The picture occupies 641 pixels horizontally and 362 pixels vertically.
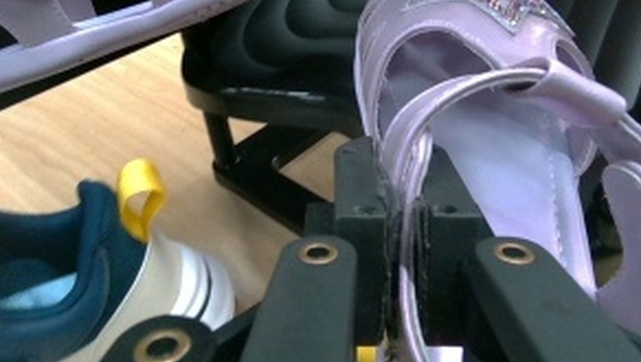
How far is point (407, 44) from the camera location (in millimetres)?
121

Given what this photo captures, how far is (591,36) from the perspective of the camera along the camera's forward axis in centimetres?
20.6

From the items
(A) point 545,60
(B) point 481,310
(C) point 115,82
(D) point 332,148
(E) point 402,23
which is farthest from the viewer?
(C) point 115,82

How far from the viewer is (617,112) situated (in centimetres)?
10.2

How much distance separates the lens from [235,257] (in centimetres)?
31.1

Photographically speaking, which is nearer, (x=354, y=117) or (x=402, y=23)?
(x=402, y=23)

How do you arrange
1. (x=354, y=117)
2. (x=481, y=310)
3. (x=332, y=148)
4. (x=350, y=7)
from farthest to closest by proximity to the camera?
(x=332, y=148) > (x=350, y=7) > (x=354, y=117) > (x=481, y=310)

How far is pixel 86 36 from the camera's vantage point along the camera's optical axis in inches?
7.87

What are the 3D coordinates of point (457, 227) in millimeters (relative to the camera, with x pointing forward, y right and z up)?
(78, 23, -7)

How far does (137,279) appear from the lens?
0.716ft

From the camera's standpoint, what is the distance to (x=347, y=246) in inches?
2.96

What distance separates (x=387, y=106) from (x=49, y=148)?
1.263 ft

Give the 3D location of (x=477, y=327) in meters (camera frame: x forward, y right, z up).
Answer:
(0.071, 0.023, -0.022)

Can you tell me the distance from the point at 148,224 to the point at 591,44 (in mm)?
217

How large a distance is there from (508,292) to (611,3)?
0.206 meters

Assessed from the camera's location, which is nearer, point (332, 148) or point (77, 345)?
point (77, 345)

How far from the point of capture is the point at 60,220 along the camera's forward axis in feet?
0.796

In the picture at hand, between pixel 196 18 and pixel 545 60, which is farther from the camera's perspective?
pixel 196 18

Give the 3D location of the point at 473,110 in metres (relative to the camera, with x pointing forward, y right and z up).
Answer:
(0.130, 0.043, 0.020)

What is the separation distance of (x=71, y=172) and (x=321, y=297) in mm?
385

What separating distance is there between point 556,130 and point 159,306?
0.188 meters

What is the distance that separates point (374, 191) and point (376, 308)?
21 mm

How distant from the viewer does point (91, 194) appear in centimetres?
21.2
